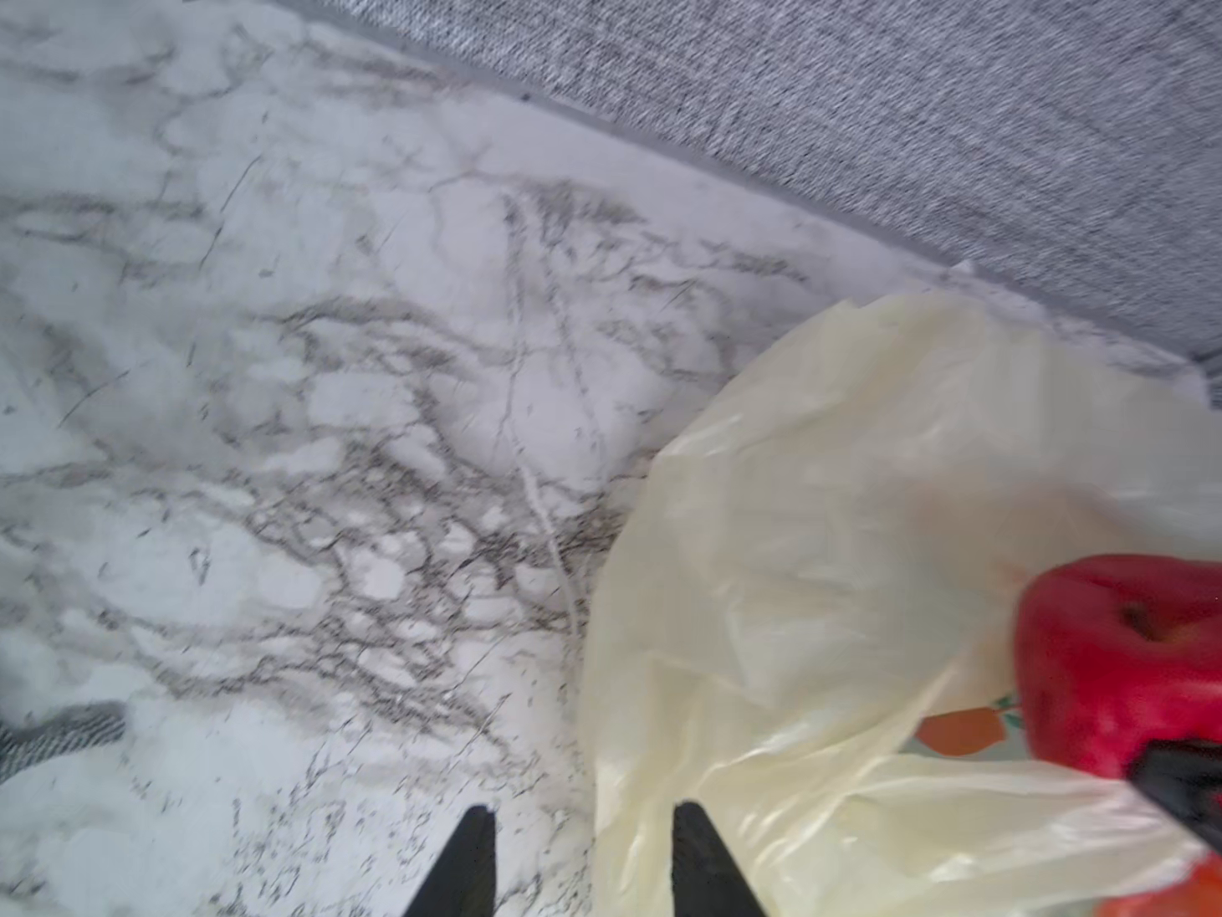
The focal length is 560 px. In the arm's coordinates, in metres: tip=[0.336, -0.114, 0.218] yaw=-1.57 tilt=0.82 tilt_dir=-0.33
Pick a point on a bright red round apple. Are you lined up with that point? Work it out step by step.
Bright red round apple: pixel (1156, 646)
Where the gripper would land if it went straight down: (437, 739)
Offset right in the image: about 0.190 m
Offset up in the image: about 0.034 m
Image right, in the arm's axes = (cos(yaw), sin(yaw)) = (cos(-1.57), sin(-1.57)) = (0.001, -1.000)
Image up, in the arm's axes = (-sin(yaw), cos(yaw)) = (1.000, 0.001)
Move = offset right * image right + offset up * image up = 0.190 * (0.001, -1.000) + 0.034 * (1.000, 0.001) = (0.034, -0.190) m
Target = tip + move = (0.336, -0.114) + (0.034, -0.190) = (0.370, -0.304) m
Distance to move = sqrt(0.034^2 + (-0.190)^2) = 0.193 m
Lined up (within 0.02 m)? 0.193 >= 0.02, so no
